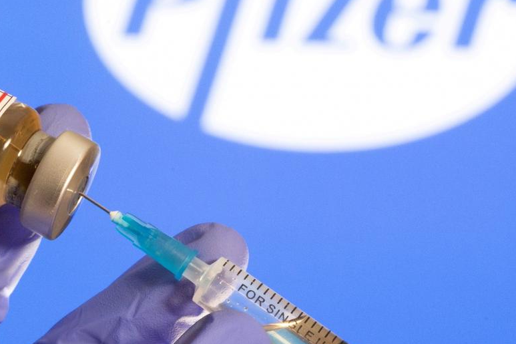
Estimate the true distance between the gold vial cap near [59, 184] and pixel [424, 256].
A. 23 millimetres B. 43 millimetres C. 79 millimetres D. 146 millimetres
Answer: D
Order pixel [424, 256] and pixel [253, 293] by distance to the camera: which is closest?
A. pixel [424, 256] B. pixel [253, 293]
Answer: B
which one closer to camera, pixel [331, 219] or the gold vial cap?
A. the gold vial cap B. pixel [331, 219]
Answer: A
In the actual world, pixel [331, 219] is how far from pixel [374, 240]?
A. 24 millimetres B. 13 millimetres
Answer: B
